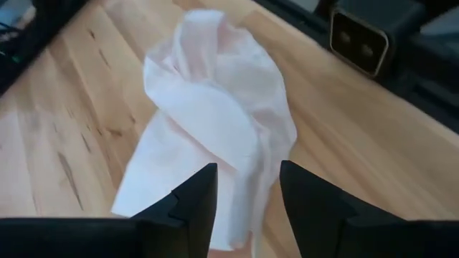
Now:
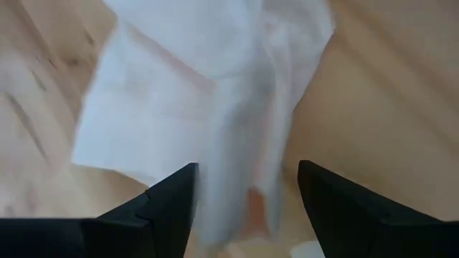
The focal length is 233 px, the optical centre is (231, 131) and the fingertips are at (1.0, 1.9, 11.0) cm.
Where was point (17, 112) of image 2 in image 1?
[65, 170]
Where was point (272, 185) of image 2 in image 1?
[257, 231]
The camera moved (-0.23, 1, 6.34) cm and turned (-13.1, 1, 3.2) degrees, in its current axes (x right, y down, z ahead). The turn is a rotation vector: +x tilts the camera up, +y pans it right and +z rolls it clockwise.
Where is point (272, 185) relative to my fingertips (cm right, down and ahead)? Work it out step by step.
Same point in image 1: (257, 231)
Lens distortion: small
Without the rotation = (257, 231) rotated by (13.1, -1, -3.2) degrees = (255, 171)
Shift in x = 255 - 272 = -17 px
Pixels from centre = 255 - 231 = 24 px
Depth = (focal length * move right - pixels from centre * move ahead) / shift = (233 * (-0.23) - 24 * 6.34) / (-17) = (-53.59 - 152.16) / (-17) = -205.75 / (-17) = 12.1 cm
Right of the camera = (x - centre x) * depth / focal length = (272 - 231) * 12.1 / 233 = 2.1 cm
Down from the camera = (y - centre y) * depth / focal length = (185 - 131) * 12.1 / 233 = 2.8 cm
From the fingertips = (right, down, depth) - fingertips = (2.1, 2.8, 12.1) - (1.0, 1.9, 11.0) = (1.1, 0.9, 1.1) cm
Would closing now pinch that exact spot? maybe
